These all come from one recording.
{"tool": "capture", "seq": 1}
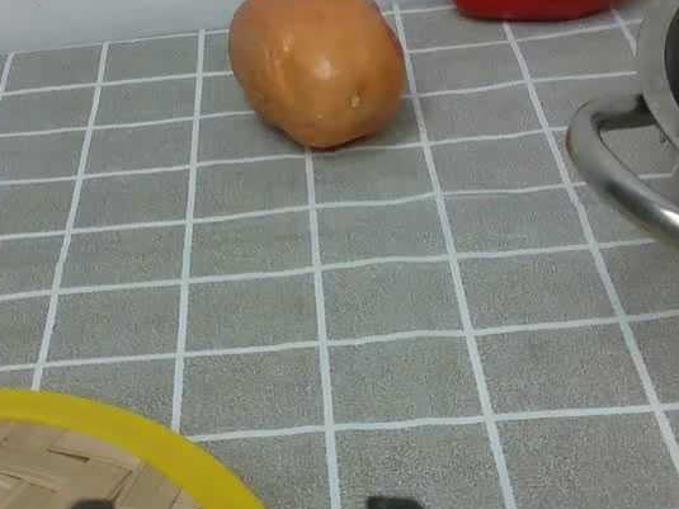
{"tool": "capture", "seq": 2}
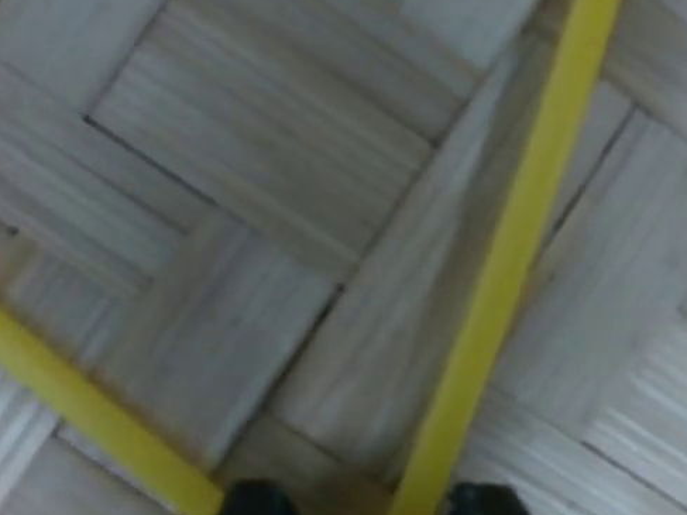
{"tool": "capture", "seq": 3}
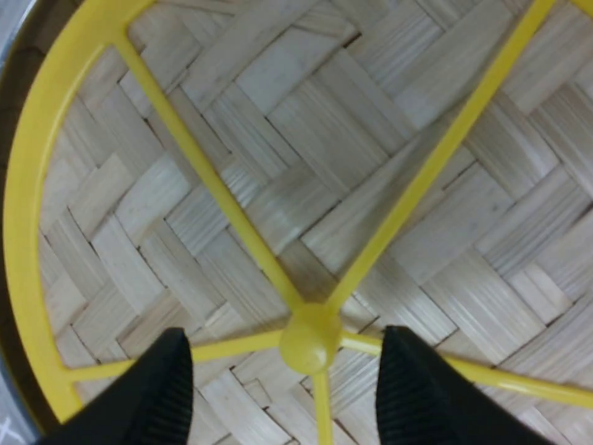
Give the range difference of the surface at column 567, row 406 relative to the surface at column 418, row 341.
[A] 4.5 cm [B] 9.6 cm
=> [A]
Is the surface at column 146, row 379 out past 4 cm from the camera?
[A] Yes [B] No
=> [A]
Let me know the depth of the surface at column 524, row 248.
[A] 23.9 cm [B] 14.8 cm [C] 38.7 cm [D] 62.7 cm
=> [B]
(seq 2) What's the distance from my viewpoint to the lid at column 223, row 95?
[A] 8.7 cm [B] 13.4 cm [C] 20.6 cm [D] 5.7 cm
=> [B]
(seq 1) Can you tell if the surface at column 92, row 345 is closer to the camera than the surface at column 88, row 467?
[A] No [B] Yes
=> [A]
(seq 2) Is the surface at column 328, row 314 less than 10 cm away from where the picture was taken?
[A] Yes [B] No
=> [B]
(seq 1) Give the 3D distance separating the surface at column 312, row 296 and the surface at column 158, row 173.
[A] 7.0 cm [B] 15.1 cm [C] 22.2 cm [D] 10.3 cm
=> [D]
